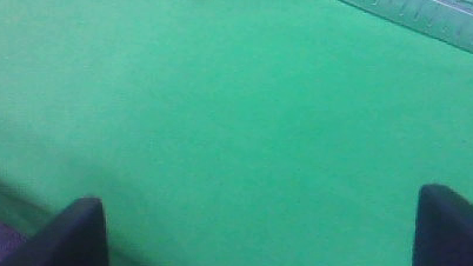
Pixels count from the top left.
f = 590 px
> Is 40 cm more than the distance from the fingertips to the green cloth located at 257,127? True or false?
True
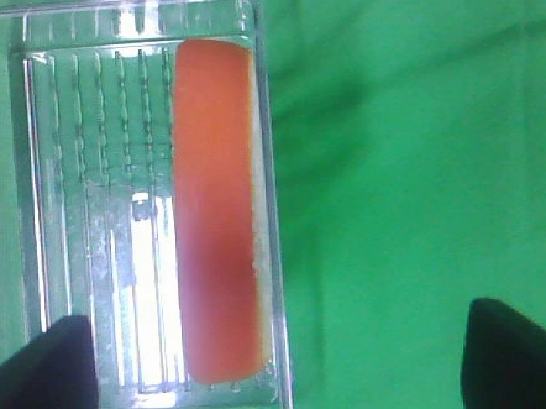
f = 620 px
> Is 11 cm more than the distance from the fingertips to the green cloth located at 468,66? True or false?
False
